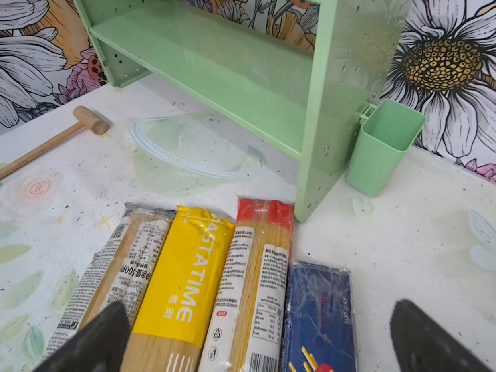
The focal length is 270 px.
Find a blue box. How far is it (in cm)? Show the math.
Location: (319, 332)
Opposite edges: (284, 324), (353, 324)
Size in pixels = 353 - 284 = 69 px
Actual size: about 6.8 cm
Distance from the camera = focal length * actual size / size in pixels = 270 * 6.8 / 69 = 26.6 cm
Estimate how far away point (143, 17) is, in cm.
53.3
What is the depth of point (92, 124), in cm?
48.5
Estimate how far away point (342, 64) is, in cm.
23.6
